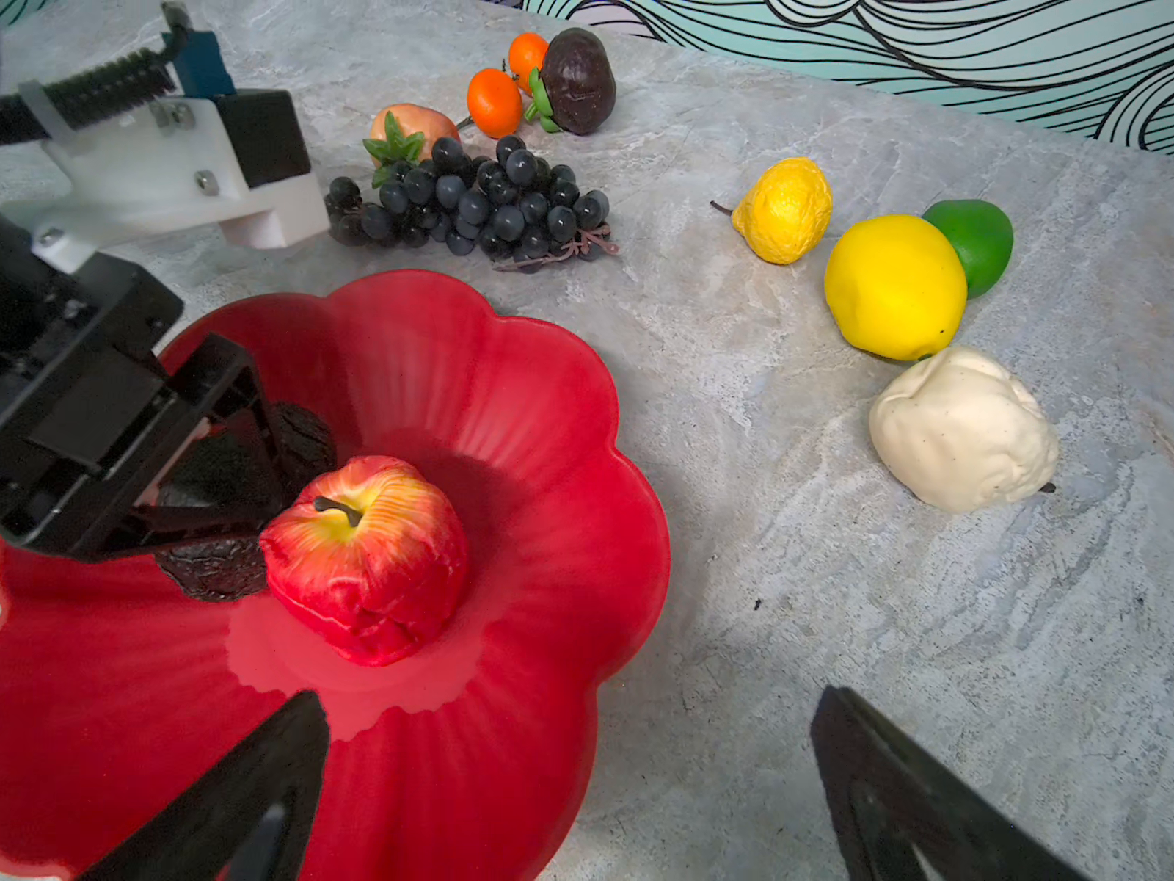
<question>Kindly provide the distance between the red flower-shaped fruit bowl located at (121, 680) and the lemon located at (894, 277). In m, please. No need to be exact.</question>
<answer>around 0.39 meters</answer>
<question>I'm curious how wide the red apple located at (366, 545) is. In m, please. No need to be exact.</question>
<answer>around 0.07 meters</answer>
